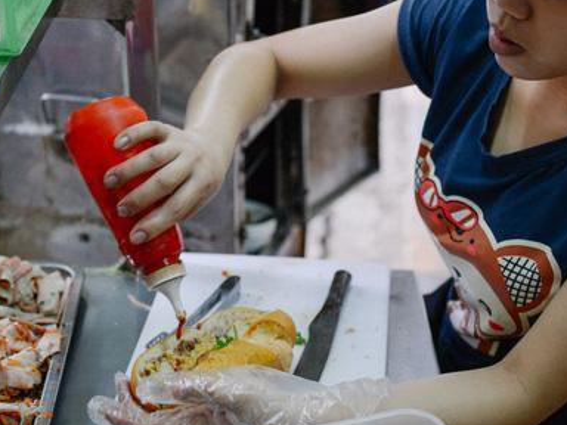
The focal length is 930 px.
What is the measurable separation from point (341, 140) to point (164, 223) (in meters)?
2.81

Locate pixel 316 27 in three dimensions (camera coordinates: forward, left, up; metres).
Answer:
(1.84, -0.07, 0.37)

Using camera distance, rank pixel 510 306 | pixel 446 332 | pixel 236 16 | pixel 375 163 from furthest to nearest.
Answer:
pixel 375 163 → pixel 236 16 → pixel 446 332 → pixel 510 306

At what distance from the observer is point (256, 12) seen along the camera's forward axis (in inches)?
136

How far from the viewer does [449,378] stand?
1378 millimetres

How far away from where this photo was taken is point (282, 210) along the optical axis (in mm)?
3761

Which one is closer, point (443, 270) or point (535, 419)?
point (535, 419)

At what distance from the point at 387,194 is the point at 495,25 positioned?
13.2ft

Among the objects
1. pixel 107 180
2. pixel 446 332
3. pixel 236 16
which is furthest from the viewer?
pixel 236 16

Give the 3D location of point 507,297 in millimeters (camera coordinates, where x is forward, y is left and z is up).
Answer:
(1517, -368, -140)

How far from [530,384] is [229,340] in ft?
1.52

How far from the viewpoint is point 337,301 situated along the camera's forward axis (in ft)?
5.52

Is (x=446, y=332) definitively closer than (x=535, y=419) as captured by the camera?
No

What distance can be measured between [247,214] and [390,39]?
6.05ft

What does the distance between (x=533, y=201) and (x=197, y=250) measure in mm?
1599

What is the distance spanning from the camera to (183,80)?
2.65 metres

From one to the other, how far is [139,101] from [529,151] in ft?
2.34

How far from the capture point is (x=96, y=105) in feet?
4.07

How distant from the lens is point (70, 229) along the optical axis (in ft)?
9.64

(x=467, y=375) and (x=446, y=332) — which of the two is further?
(x=446, y=332)

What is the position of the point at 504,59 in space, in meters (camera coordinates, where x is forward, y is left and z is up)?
(1.35, -0.32, 0.22)

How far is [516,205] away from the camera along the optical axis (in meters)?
1.49

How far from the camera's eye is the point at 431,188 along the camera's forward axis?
165cm
